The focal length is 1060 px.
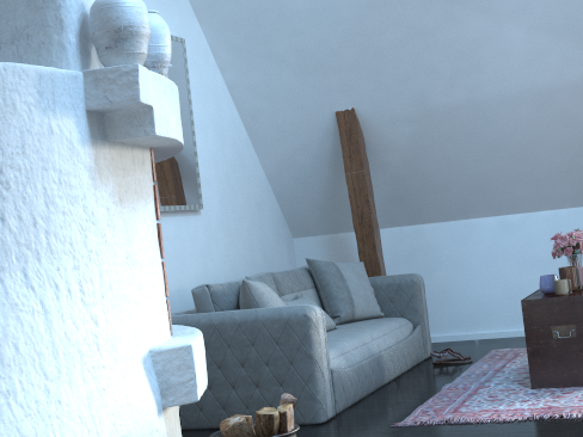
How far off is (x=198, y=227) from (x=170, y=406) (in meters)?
3.66

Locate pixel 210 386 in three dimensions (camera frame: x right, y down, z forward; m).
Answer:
(-0.43, 0.89, 5.65)

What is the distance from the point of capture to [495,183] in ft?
26.5

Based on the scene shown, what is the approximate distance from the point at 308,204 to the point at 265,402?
10.7ft

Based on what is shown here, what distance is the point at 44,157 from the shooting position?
322 centimetres

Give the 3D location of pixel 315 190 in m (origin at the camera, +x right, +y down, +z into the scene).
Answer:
(0.20, -0.23, 8.49)

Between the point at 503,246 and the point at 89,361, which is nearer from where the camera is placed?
the point at 89,361

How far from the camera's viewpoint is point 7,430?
9.19 ft

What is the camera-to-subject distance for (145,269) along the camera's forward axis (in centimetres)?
374

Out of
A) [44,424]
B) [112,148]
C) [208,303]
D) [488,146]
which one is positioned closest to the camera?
[44,424]

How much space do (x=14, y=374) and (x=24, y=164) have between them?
63 centimetres

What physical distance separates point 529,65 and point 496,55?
24 cm

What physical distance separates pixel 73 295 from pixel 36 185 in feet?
1.15

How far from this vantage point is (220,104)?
782 centimetres

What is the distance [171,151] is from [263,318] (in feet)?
5.28

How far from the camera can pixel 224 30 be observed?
7.62 metres

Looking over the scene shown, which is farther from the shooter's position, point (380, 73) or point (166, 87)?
point (380, 73)

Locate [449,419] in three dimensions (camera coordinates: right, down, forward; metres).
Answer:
(0.76, 0.97, 5.13)

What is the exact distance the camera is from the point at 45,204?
10.5 feet

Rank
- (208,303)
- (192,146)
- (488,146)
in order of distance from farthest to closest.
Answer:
(488,146)
(192,146)
(208,303)

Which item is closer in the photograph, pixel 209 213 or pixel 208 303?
pixel 208 303

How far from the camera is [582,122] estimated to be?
7529mm

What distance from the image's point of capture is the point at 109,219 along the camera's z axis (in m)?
3.50
